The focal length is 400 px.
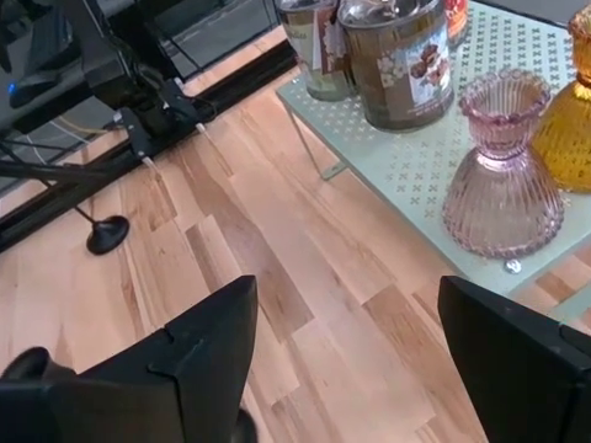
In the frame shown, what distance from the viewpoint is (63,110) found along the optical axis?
0.958 metres

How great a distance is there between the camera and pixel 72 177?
67.2 cm

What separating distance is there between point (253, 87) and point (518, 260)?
0.605 metres

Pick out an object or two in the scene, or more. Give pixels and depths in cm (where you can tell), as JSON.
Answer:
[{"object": "silver metal cups", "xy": [390, 55], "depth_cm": 26.9}, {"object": "rack", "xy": [434, 166], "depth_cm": 28.4}, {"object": "pink glass holder", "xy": [505, 166]}]

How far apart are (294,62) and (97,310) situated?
517 millimetres

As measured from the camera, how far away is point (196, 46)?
3181 millimetres

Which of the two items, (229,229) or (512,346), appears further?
(229,229)

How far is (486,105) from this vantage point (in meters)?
0.189

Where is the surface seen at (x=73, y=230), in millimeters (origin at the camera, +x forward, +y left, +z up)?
(661, 357, -15)

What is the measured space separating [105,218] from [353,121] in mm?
456

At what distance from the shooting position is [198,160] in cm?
65.3

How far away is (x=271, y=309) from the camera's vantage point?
42.7 centimetres

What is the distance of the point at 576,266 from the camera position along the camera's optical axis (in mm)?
332

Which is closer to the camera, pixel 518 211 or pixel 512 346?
pixel 512 346

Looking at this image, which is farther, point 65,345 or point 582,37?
point 65,345

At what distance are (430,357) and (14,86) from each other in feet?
3.454

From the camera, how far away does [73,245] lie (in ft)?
2.081

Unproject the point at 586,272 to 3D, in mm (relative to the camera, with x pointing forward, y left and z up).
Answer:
(326, -250, -44)
